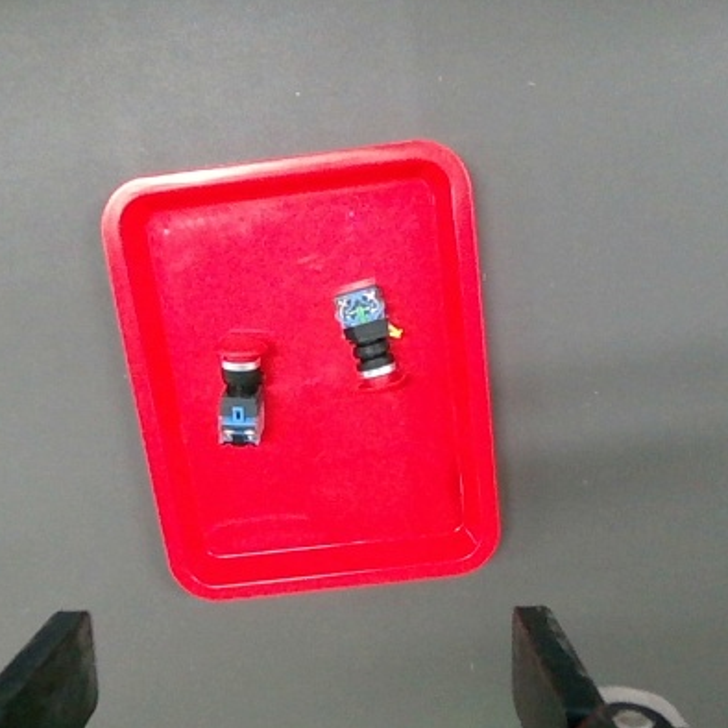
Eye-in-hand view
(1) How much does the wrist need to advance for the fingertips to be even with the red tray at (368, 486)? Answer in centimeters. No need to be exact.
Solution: Looks like 42 centimeters.
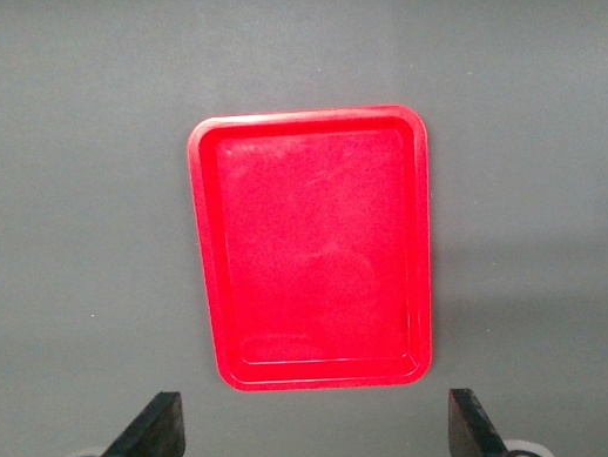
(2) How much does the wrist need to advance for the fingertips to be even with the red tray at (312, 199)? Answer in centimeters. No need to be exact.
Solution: Looks like 38 centimeters.
